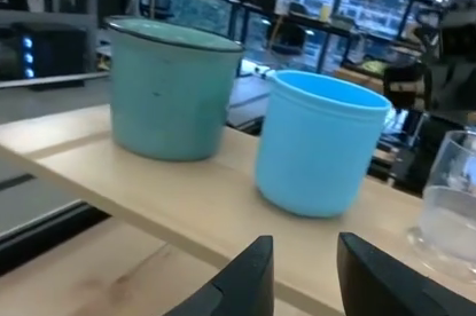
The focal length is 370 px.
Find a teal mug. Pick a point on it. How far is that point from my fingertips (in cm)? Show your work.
Where the fingertips would meet: pixel (304, 251), depth: about 11.0 cm
Teal mug: pixel (176, 61), depth: about 27.0 cm
Ahead = object depth - fingertip depth = 27.0 - 11.0 = 16.0 cm
Right of the fingertips: about -7.8 cm
Down from the fingertips: about -11.1 cm
Straight-line distance = sqrt(ahead^2 + right^2 + down^2) = sqrt(16.0^2 + (-7.8)^2 + (-11.1)^2) = 21.0 cm
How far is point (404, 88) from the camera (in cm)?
50.9
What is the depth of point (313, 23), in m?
4.400
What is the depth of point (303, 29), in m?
4.663
